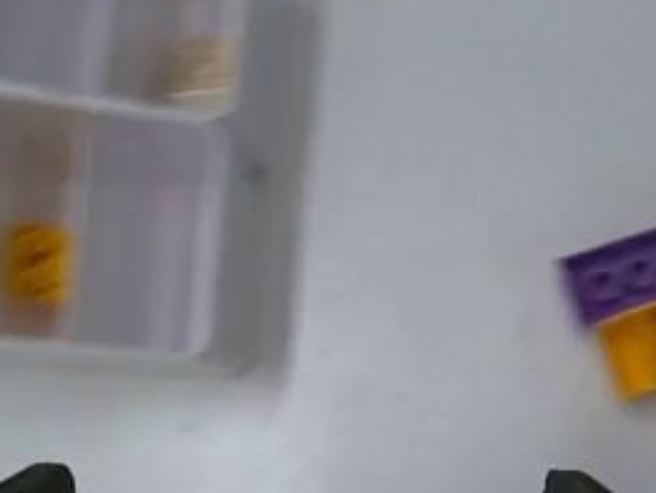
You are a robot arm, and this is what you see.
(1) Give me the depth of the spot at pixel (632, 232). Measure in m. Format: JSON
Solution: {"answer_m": 0.431}
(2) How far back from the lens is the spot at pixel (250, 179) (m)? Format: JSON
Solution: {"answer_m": 0.438}
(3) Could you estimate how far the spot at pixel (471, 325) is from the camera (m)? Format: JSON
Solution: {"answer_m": 0.432}
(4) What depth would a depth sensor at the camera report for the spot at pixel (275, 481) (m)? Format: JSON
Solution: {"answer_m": 0.429}
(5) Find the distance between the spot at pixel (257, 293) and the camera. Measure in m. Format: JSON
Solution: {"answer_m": 0.452}
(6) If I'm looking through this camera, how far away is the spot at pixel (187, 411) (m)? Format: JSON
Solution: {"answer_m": 0.444}
